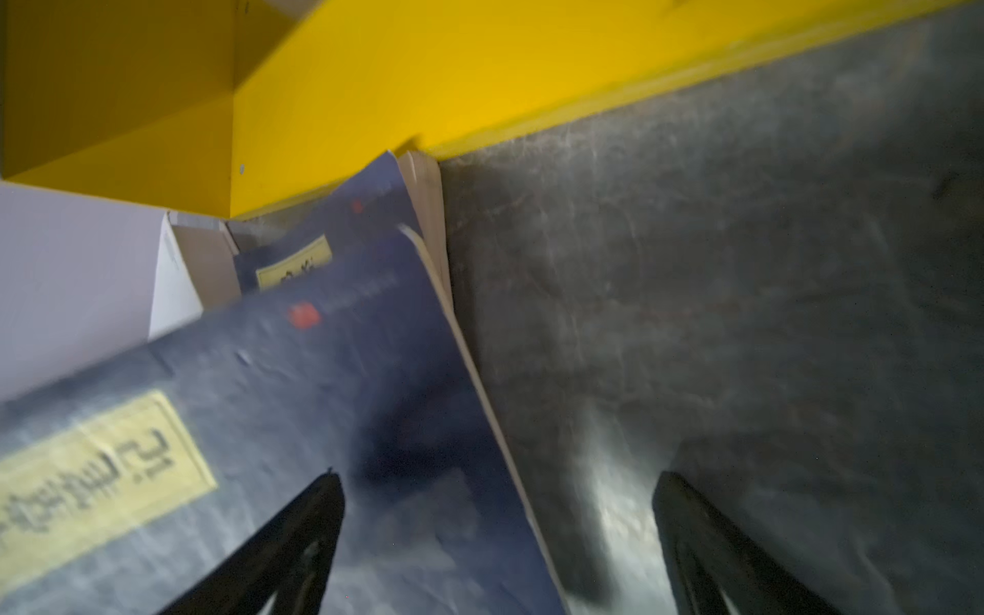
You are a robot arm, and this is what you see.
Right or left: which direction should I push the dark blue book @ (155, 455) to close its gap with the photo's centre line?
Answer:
right
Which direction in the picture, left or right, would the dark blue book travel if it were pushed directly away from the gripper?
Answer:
left
